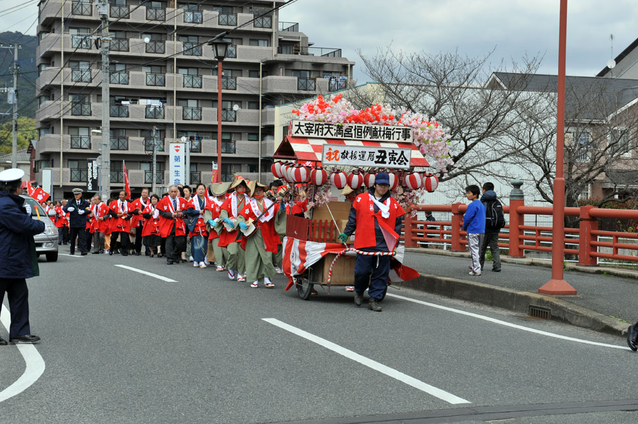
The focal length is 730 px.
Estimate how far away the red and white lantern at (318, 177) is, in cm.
1068.0
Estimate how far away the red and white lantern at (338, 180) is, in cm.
1070.3
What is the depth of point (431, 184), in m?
11.211
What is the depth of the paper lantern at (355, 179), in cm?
1075.8
